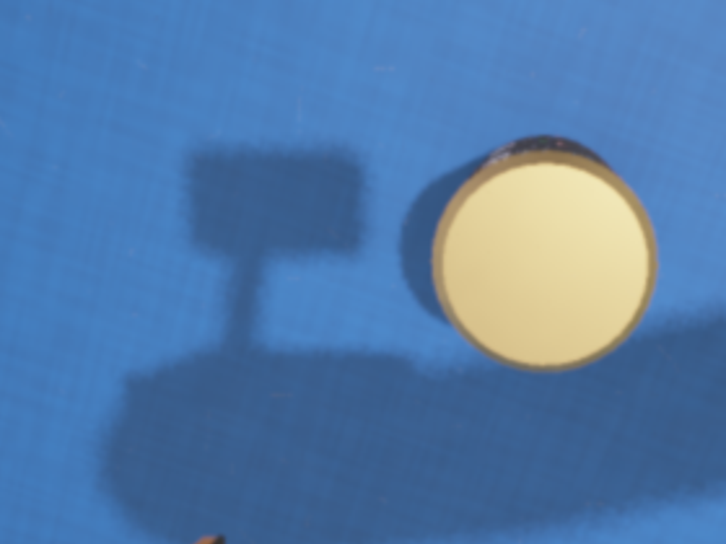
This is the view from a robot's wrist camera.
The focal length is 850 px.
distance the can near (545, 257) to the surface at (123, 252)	22.2 centimeters
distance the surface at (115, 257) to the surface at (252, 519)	14.2 centimeters
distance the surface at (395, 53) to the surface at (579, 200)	14.2 centimeters
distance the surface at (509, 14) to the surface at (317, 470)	23.0 centimeters
